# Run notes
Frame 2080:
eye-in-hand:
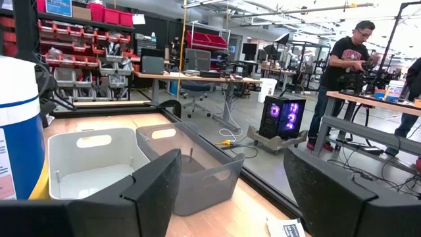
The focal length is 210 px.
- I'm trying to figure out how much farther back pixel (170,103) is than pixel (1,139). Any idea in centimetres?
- 67.5 cm.
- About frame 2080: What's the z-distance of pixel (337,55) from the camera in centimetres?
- 224.9 cm.
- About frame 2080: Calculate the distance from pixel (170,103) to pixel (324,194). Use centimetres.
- 80.2 cm.
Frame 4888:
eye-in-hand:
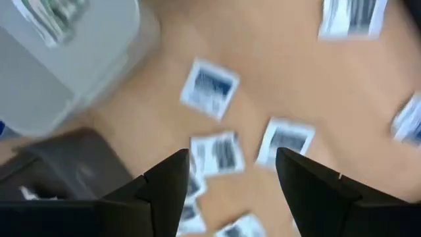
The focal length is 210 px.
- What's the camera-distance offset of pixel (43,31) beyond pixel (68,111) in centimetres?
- 5.5 cm.
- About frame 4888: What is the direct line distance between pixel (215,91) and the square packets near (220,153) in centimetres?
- 6.9 cm.
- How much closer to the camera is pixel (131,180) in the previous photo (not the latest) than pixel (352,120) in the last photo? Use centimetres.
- 15.2 cm.
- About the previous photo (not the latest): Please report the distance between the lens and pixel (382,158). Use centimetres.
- 201.4 cm.
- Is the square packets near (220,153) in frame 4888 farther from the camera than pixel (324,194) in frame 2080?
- Yes.
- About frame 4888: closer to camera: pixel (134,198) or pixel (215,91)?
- Pixel (134,198).
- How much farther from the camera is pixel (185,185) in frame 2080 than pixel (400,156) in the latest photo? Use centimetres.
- 8.3 cm.
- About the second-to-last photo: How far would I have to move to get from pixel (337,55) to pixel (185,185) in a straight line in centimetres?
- 250.3 cm.
